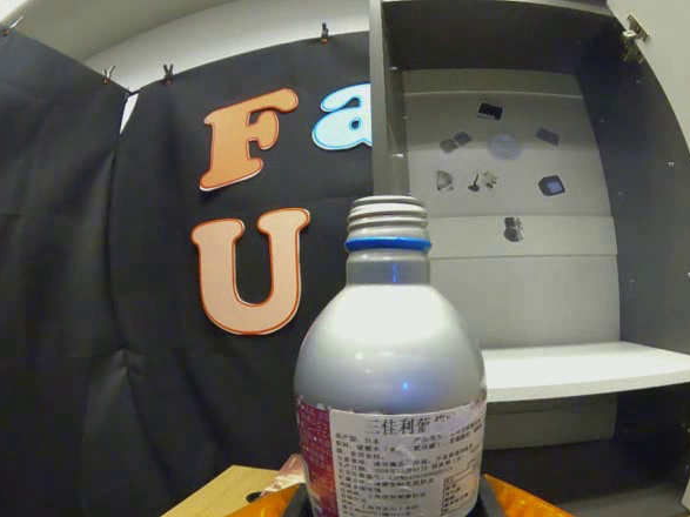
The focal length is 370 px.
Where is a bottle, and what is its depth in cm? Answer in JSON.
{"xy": [389, 373], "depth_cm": 9.6}
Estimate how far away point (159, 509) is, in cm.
77.5
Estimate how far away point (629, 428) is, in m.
0.495
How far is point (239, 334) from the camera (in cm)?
83.7
